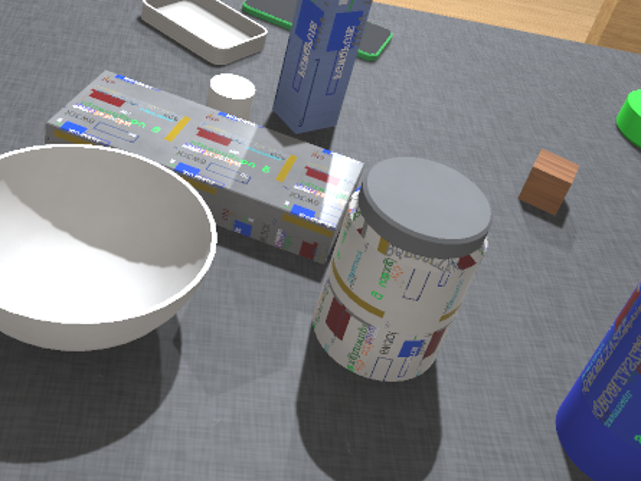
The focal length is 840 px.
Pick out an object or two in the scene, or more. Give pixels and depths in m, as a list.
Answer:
- cylinder (231, 95): 0.681 m
- box (330, 18): 0.651 m
- jar (401, 268): 0.465 m
- bowl (74, 244): 0.550 m

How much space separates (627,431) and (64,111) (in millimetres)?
432

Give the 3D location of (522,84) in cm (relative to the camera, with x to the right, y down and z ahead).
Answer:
(21.7, -16.8, 89.4)

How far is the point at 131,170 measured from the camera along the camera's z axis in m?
0.548

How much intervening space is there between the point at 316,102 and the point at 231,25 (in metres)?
0.183

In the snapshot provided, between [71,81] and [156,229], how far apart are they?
0.725 ft

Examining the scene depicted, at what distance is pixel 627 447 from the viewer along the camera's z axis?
19.16 inches

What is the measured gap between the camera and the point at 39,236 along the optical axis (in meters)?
0.540

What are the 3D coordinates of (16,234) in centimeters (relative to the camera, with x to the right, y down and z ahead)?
(-19.0, -0.4, 53.1)

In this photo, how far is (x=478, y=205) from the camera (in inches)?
19.20

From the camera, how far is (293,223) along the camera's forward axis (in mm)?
587

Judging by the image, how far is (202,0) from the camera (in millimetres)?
848

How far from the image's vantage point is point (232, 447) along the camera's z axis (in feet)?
1.545

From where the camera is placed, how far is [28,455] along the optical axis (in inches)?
17.29

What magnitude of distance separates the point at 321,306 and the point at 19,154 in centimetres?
20.9
